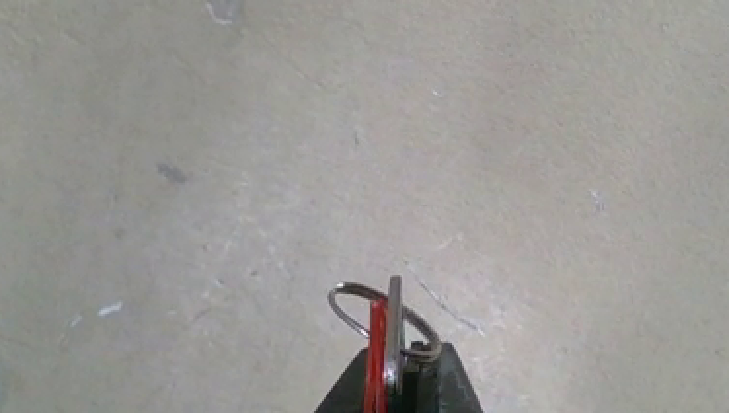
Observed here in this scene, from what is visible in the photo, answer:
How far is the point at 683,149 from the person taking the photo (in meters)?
0.243

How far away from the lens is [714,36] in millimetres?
236

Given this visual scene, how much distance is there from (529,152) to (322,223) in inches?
2.76

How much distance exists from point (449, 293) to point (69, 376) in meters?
0.139

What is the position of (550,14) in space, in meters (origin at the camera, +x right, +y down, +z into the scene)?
(0.056, -0.058, 0.247)

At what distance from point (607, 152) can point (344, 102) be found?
0.083 meters

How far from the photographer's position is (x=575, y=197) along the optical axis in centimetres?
25.3

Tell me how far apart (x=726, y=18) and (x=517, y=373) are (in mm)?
126

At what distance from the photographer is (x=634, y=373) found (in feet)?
0.841

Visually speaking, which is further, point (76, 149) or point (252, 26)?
point (76, 149)

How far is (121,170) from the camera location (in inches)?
11.35

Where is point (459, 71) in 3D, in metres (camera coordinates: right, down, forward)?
(0.030, -0.042, 0.256)

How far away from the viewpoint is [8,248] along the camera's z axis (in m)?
0.303

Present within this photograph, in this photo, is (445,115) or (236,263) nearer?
(445,115)

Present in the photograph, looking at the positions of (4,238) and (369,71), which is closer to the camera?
(369,71)

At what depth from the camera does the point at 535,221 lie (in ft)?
0.844

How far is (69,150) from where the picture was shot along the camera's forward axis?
0.958 ft

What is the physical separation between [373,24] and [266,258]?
8.4cm

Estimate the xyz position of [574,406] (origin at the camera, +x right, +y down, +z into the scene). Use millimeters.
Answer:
(68, 64, 263)

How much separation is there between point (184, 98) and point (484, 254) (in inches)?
4.30

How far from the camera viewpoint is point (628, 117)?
0.246 meters
